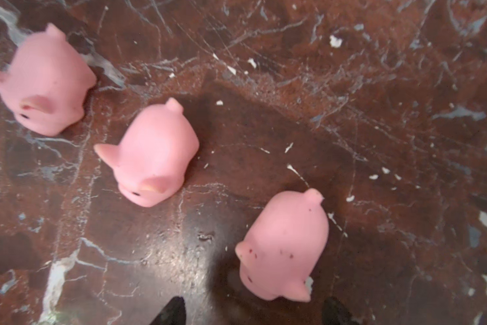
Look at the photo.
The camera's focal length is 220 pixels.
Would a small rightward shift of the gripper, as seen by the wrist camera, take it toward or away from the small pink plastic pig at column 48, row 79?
Away from
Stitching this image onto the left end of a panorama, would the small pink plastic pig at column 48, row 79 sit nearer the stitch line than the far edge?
No
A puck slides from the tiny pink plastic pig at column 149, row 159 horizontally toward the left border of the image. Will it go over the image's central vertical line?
No
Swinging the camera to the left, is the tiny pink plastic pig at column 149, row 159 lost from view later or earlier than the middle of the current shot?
Later
